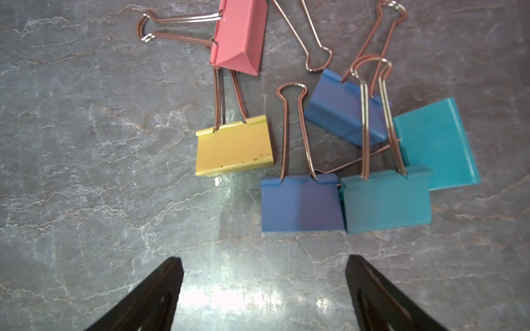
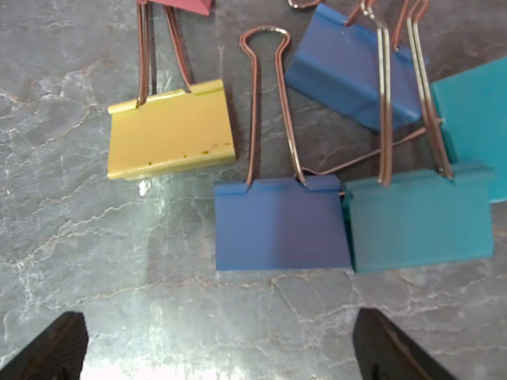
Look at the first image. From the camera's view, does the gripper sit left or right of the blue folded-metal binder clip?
left
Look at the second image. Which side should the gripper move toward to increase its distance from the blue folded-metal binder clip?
left
